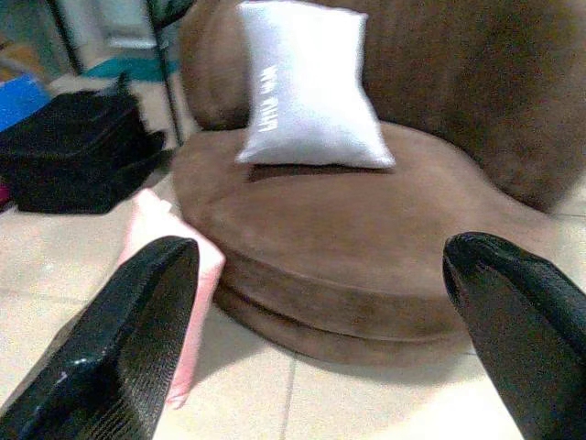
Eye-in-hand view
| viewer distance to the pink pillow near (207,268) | 639 mm |
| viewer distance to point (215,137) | 863 mm |
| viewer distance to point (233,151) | 797 mm |
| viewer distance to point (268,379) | 818 mm |
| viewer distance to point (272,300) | 669 mm |
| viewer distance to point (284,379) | 817 mm |
